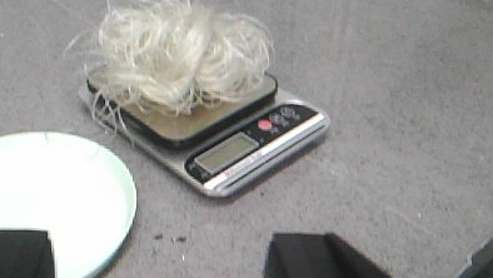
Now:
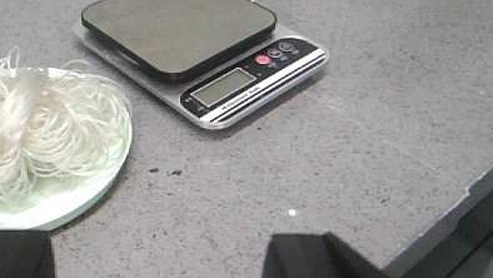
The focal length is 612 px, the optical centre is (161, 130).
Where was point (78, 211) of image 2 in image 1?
out of view
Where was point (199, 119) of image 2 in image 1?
[203, 186]
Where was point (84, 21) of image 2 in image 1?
[89, 85]
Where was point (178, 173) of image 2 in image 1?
[182, 240]
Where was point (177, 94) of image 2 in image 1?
[180, 160]
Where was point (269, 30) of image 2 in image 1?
[271, 95]
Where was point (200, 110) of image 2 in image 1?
[204, 177]
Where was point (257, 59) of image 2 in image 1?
[259, 124]
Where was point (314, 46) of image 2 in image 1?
[315, 112]
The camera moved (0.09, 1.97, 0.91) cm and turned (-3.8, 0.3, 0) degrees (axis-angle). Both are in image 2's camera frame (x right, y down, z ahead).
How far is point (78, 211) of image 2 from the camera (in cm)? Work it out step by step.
Same point in image 1: out of view, so can't triangulate
Estimated depth ≈ 41.0 cm
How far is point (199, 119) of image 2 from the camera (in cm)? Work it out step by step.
Same point in image 1: (203, 186)
Lens distortion: small
Without the rotation = (203, 186) rotated by (3.8, -0.3, 0) degrees = (200, 145)
Disparity in y = 145 - 119 = 26 px
Pixels from centre = 145 - 130 = 15 px
Depth = (focal length * move down - pixels from centre * move ahead) / disparity = (612 * 1.97 - 15 * 0.91) / 26 = (1205.64 - 13.65) / 26 = 1191.99 / 26 = 45.8 cm
